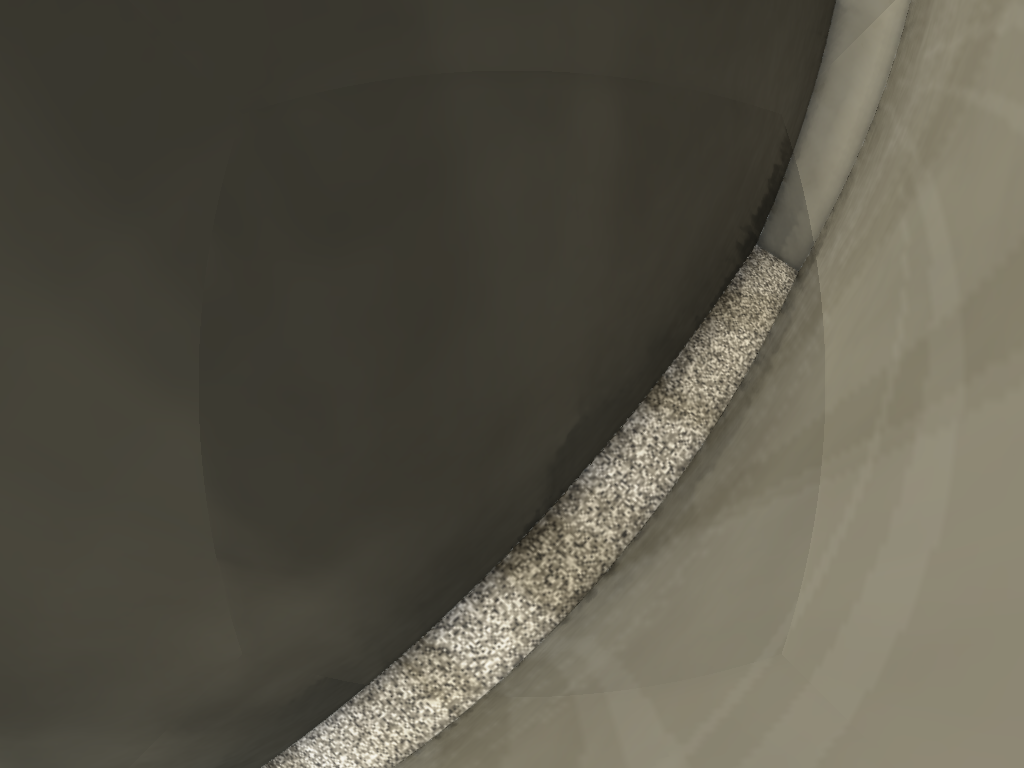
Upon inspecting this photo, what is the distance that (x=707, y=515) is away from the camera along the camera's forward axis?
29.1cm

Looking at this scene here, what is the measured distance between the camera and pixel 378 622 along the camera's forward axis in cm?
38.0

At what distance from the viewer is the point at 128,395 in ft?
0.24

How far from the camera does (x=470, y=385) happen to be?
22.6 cm

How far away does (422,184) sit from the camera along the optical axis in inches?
4.65

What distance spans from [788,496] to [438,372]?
181 mm

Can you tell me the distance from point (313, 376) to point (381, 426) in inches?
2.22

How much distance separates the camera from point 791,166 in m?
0.81

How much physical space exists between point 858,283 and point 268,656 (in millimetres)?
553

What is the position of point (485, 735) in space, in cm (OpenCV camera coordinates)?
(-2.6, 34.1, 28.1)

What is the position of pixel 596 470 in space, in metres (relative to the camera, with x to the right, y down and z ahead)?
(0.175, 0.179, 0.801)

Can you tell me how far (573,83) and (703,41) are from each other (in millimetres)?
149

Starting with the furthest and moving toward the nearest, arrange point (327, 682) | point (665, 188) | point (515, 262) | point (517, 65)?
point (327, 682), point (665, 188), point (515, 262), point (517, 65)

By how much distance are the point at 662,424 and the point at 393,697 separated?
0.81 m

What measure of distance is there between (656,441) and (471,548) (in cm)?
50.6

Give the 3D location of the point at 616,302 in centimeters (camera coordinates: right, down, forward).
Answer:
(9.1, -7.1, 33.3)

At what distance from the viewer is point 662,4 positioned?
12.8 centimetres

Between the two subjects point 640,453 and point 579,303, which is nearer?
point 579,303

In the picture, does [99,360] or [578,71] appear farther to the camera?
[578,71]

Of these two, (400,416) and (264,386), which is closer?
(264,386)

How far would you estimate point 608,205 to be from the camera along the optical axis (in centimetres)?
22.0

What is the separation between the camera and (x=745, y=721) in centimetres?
6.1

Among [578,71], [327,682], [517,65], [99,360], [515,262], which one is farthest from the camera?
[327,682]
